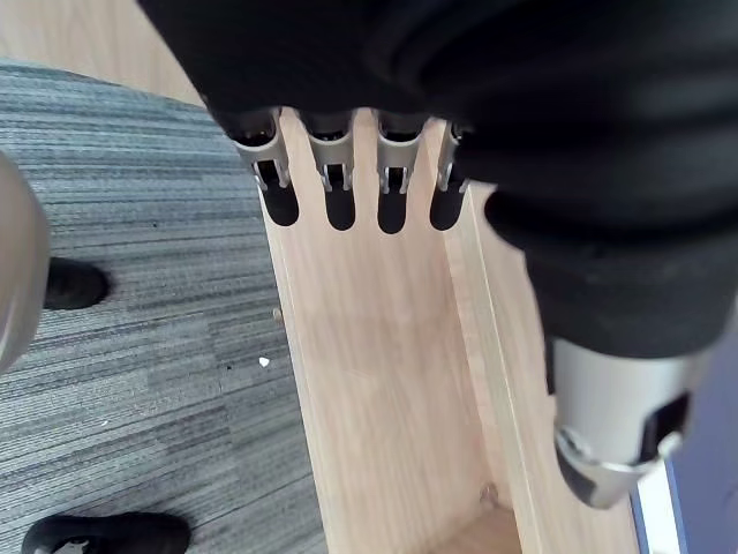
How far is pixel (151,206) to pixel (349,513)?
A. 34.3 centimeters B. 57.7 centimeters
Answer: B.
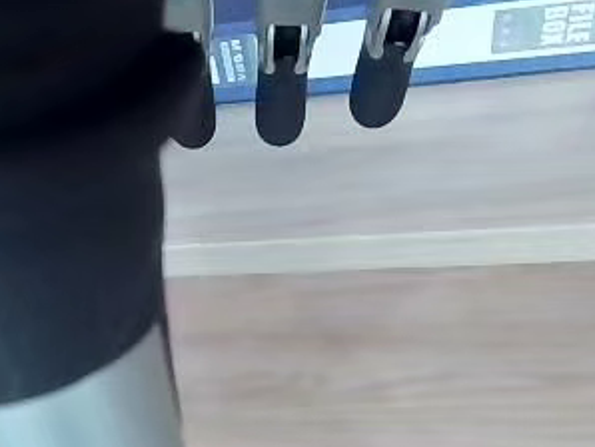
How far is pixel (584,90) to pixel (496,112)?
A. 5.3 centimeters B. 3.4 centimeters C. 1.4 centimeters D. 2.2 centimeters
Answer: B.
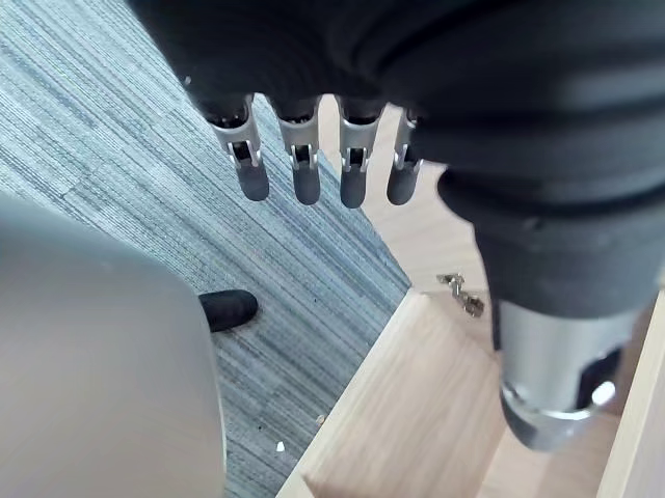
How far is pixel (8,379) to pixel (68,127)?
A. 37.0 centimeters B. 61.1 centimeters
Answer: B.
